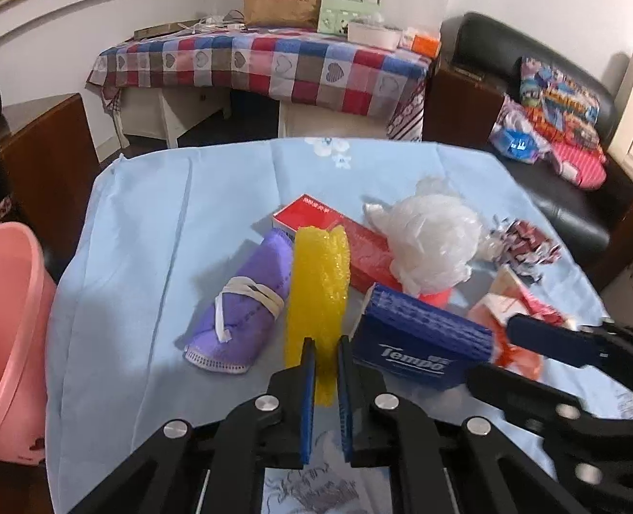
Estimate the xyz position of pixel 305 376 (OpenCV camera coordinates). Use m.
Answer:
(-0.004, 0.040, 0.094)

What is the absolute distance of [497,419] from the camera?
0.151 m

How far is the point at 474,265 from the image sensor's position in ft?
0.801

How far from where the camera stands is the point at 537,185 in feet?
2.130

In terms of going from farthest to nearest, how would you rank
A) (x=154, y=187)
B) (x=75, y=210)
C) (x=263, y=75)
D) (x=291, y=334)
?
(x=263, y=75) → (x=75, y=210) → (x=154, y=187) → (x=291, y=334)

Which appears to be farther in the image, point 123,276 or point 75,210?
point 75,210

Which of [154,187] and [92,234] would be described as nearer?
[92,234]

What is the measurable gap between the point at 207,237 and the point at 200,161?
0.103 m

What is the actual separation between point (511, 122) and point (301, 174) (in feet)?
2.809

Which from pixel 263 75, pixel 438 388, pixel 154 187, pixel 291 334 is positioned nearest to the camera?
pixel 291 334

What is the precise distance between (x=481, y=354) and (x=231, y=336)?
0.449 ft

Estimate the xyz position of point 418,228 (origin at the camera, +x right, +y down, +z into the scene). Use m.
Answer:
(0.057, -0.016, 0.159)

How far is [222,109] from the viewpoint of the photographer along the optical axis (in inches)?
54.35

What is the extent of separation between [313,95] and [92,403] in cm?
85.1

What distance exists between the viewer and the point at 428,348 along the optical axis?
0.450ft

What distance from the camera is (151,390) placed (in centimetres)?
14.3

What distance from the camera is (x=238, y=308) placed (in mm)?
168

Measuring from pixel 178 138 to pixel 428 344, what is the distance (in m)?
1.432

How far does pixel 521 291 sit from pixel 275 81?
84.1 cm

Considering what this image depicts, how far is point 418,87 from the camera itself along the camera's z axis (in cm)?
63.4

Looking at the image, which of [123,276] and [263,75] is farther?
[263,75]

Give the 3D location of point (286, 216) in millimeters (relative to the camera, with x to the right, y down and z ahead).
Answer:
(-22, -30, 217)

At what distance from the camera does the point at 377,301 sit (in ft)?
0.470
